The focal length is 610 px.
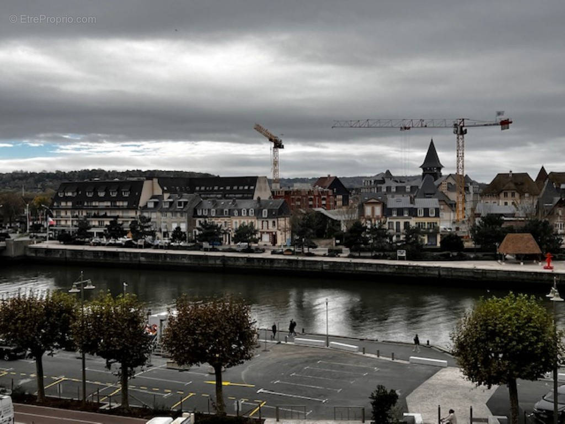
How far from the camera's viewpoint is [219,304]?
24578 millimetres

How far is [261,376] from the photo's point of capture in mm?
27703

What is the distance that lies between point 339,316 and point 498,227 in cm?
3402

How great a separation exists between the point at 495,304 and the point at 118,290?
1882 inches

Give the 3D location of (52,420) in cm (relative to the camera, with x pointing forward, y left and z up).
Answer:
(2231, 849, -768)

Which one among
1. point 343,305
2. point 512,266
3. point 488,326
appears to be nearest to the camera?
point 488,326

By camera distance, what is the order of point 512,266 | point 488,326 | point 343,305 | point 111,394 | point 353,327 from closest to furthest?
point 488,326 → point 111,394 → point 353,327 → point 343,305 → point 512,266

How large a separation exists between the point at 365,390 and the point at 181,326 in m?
8.19

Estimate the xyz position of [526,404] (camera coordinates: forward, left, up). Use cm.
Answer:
(2319, -933, -737)

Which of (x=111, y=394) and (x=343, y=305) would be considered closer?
(x=111, y=394)

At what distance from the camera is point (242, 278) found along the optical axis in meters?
68.8

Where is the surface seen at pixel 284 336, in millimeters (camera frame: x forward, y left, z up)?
(36188, -115, -7438)

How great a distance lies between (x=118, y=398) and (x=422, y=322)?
25576 mm

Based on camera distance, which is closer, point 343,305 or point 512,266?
point 343,305

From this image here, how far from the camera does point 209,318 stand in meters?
23.4

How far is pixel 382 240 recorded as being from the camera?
73000 millimetres

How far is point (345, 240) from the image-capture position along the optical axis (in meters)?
74.1

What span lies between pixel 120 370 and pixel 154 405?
18.1 feet

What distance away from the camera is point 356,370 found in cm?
2830

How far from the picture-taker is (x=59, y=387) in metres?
26.1

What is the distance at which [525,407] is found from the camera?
74.9ft

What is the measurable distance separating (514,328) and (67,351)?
2285cm
